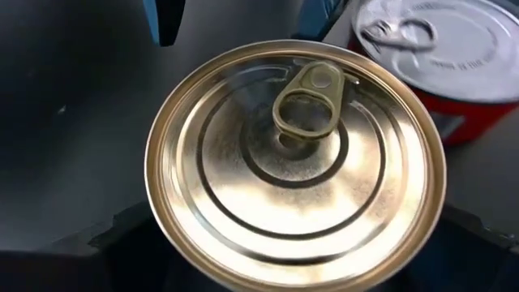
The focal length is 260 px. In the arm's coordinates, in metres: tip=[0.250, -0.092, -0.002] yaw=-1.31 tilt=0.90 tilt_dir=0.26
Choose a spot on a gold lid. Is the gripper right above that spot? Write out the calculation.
Gold lid: at (296, 165)
Going straight down, the gripper lands at: (286, 194)
Gap right in the picture ≈ 0.000 m
Gap up in the picture ≈ -0.002 m
Picture right, in the arm's axes = (cos(yaw), sin(yaw)) = (cos(-1.31), sin(-1.31)) = (0.258, -0.966)
Picture up, in the arm's axes = (-sin(yaw), cos(yaw)) = (0.966, 0.258)
Move = gap right × picture right + gap up × picture up = 0.000 × (0.258, -0.966) + (-0.002) × (0.966, 0.258) = (-0.002, -0.001) m
Goal = tip + move = (0.250, -0.092) + (-0.002, -0.001) = (0.248, -0.093) m
Distance to move = √((-0.002)² + (-0.001)²) = 0.002 m
Lined up (within 0.02 m)? 0.002 < 0.02, so yes
